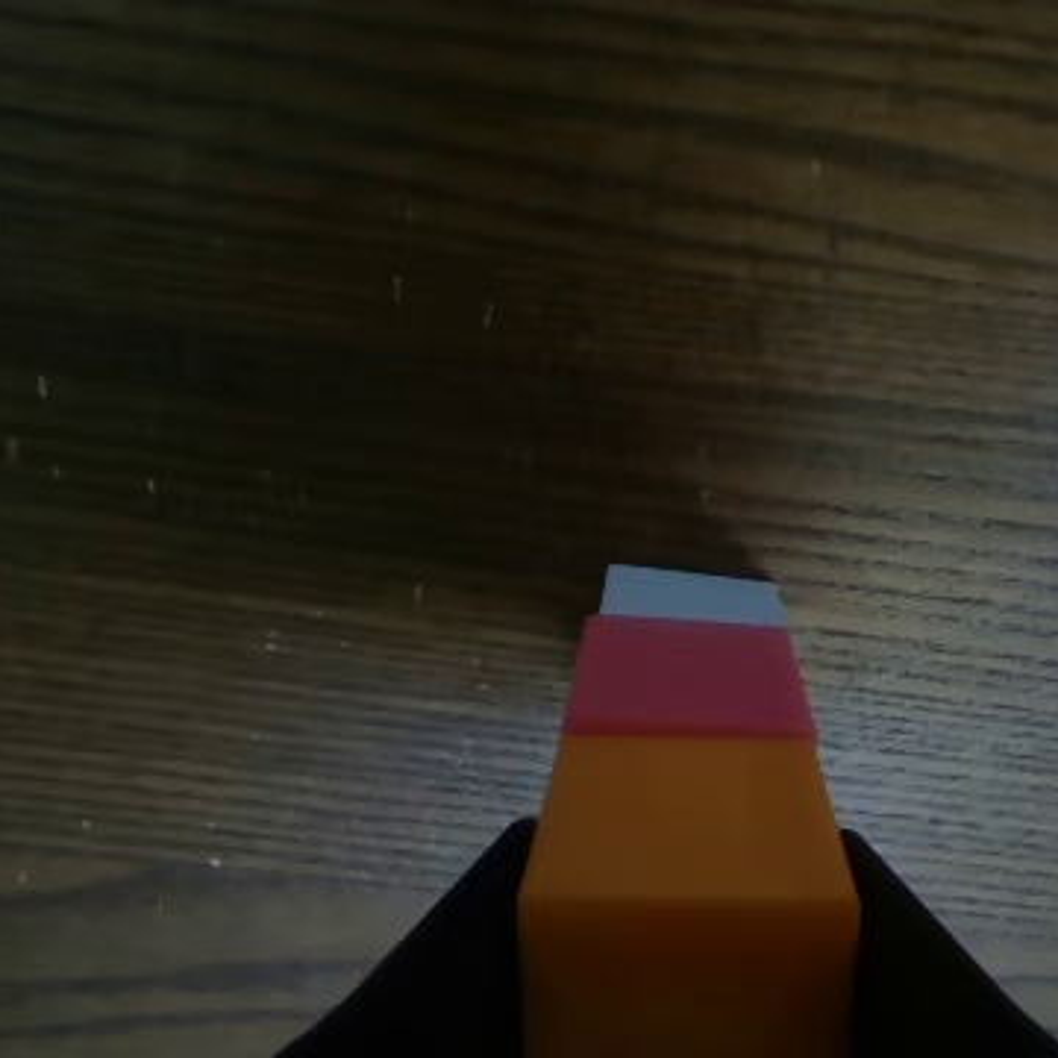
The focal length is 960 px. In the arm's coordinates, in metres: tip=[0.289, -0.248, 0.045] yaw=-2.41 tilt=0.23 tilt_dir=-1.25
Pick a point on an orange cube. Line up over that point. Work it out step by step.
Orange cube: at (689, 839)
Going straight down, the gripper lands at: (675, 883)
Gap right in the picture ≈ 0.001 m
Gap up in the picture ≈ 0.013 m
Picture right, in the arm's axes = (cos(yaw), sin(yaw)) = (cos(-2.41), sin(-2.41)) = (-0.744, -0.668)
Picture up, in the arm's axes = (-sin(yaw), cos(yaw)) = (0.668, -0.744)
Move = gap right * picture right + gap up * picture up = 0.001 * (-0.744, -0.668) + 0.013 * (0.668, -0.744) = (0.008, -0.010) m
Target = tip + move = (0.289, -0.248) + (0.008, -0.010) = (0.297, -0.258) m
Distance to move = sqrt(0.008^2 + (-0.010)^2) = 0.013 m
Lined up before moving (within 0.02 m)? 0.013 < 0.02, so yes
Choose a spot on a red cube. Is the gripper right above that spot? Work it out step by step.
Red cube: at (689, 680)
Going straight down, the gripper lands at: (675, 883)
Gap right in the picture ≈ 0.001 m
Gap up in the picture ≈ 0.016 m
Picture right, in the arm's axes = (cos(yaw), sin(yaw)) = (cos(-2.41), sin(-2.41)) = (-0.744, -0.668)
Picture up, in the arm's axes = (-sin(yaw), cos(yaw)) = (0.668, -0.744)
Move = gap right * picture right + gap up * picture up = 0.001 * (-0.744, -0.668) + 0.016 * (0.668, -0.744) = (0.010, -0.013) m
Target = tip + move = (0.289, -0.248) + (0.010, -0.013) = (0.299, -0.261) m
Distance to move = sqrt(0.010^2 + (-0.013)^2) = 0.016 m
Lined up (within 0.02 m)? 0.016 < 0.02, so yes
